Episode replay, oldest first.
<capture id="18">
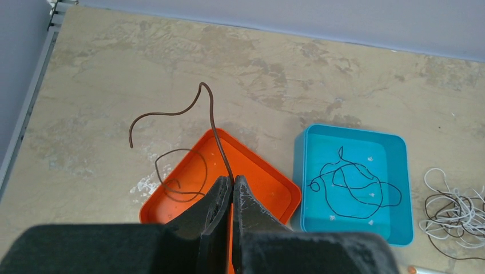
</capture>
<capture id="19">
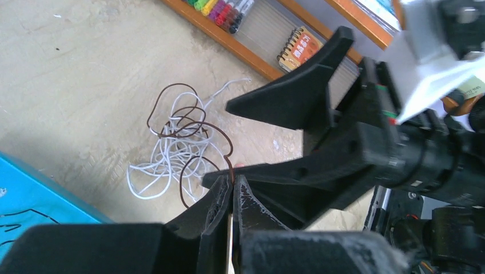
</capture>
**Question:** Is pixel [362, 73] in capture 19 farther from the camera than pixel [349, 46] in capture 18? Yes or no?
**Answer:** No.

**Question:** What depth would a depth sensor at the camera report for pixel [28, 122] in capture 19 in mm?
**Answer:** Roughly 282 mm.

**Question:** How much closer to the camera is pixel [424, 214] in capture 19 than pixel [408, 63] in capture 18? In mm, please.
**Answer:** 94 mm.

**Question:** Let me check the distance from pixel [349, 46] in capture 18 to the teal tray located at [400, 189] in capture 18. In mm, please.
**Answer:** Roughly 316 mm.

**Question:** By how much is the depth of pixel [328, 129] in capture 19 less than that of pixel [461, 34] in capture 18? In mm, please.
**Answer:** 331 mm.

